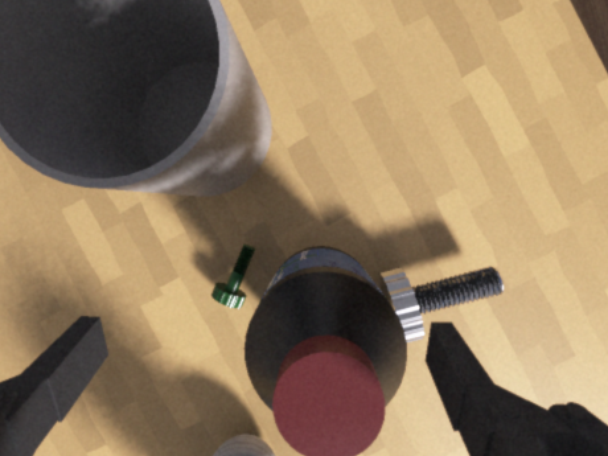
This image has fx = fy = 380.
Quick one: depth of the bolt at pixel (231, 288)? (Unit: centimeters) I'd say 21.5 cm.
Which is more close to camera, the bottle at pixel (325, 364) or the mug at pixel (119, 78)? The bottle.
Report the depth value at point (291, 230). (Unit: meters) Estimated at 0.225 m.
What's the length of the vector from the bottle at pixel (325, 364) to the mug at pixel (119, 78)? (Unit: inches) Just about 6.7 in.
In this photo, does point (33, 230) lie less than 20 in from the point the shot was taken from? yes
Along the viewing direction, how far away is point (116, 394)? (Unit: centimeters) Depth: 23.4 cm.
